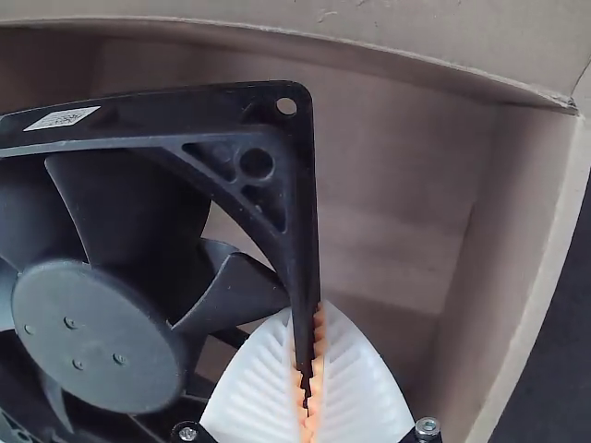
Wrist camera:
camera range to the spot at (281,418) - 0.10 metres.
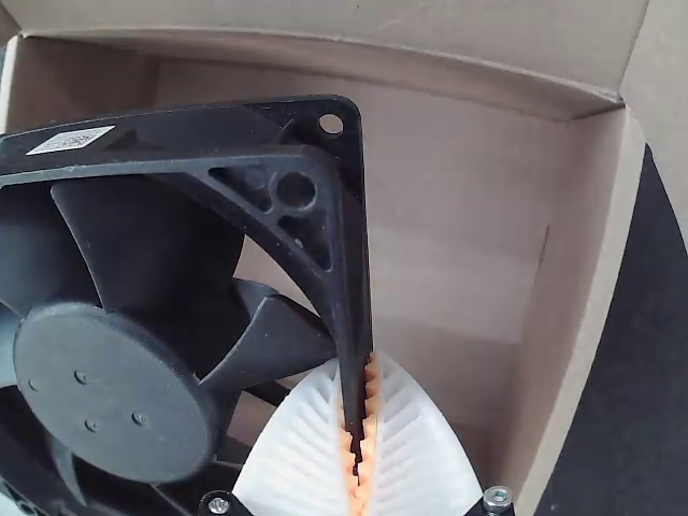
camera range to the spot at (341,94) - 0.21 metres.
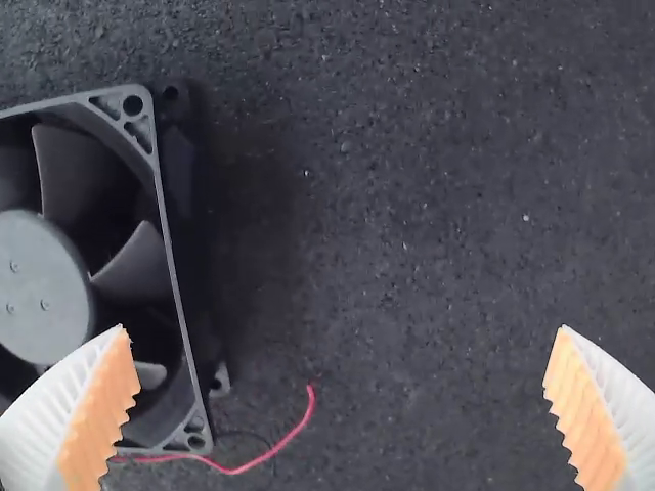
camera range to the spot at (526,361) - 0.16 metres.
